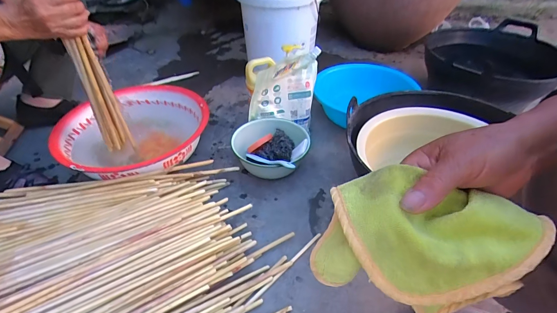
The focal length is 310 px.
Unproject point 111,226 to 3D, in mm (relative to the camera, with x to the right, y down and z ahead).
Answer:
(-333, 140, 615)

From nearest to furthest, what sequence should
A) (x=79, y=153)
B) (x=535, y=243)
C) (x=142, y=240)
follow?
(x=535, y=243), (x=142, y=240), (x=79, y=153)

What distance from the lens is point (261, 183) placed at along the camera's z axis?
0.791m

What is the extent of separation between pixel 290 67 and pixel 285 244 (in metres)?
0.437

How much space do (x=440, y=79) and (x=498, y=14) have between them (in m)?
0.844

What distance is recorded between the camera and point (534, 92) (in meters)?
0.835

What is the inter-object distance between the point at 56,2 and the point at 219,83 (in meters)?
0.682

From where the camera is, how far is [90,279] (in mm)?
532

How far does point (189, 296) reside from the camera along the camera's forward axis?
0.545 m

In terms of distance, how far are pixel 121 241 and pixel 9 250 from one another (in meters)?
0.235

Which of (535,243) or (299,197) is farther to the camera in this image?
(299,197)

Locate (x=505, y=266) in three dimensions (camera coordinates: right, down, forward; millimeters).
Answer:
(144, 70, 196)

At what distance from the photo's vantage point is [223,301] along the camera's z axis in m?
0.556

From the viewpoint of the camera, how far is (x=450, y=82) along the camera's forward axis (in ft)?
2.766

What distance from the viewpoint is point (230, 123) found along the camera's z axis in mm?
989

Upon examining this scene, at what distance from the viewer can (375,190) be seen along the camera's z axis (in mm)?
233

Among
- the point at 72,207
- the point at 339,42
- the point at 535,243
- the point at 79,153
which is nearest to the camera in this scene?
the point at 535,243

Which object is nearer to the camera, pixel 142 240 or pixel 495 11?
pixel 142 240

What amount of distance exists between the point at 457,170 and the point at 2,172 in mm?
933

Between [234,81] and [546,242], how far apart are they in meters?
1.098

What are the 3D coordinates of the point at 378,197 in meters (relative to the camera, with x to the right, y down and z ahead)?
(0.073, 0.030, 0.226)

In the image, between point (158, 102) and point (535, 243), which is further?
point (158, 102)

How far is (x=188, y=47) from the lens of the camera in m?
1.374
